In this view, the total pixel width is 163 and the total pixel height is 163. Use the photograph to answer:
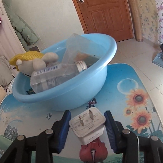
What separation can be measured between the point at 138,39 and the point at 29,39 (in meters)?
1.711

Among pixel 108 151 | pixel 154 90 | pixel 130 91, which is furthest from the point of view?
pixel 154 90

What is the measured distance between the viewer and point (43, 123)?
0.201 m

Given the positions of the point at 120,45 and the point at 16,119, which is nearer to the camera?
the point at 16,119

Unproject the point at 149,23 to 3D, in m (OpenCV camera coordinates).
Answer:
(1.004, -0.903, 1.036)

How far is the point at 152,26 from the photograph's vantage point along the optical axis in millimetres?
1017

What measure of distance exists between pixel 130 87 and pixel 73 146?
165 millimetres

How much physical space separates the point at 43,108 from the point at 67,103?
109 millimetres

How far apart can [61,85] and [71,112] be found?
0.101 metres

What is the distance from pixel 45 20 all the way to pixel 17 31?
50.2 centimetres

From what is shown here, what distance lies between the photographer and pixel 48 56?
17.4 centimetres

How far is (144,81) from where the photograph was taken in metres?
0.829

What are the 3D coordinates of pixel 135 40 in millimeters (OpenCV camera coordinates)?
(972, -775, 1508)

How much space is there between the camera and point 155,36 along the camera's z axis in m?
1.046

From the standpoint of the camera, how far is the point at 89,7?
1197mm

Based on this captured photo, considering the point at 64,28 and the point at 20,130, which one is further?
the point at 64,28

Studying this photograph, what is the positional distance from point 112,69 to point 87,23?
4.634 feet

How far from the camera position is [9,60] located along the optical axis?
0.816 m

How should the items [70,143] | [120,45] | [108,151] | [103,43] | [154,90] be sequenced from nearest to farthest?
[108,151] < [70,143] < [103,43] < [154,90] < [120,45]

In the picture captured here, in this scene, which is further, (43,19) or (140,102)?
(43,19)

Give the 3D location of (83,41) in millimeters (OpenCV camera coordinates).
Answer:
(3, -84, 194)

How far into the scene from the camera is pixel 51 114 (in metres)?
0.216

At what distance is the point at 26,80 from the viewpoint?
235 millimetres
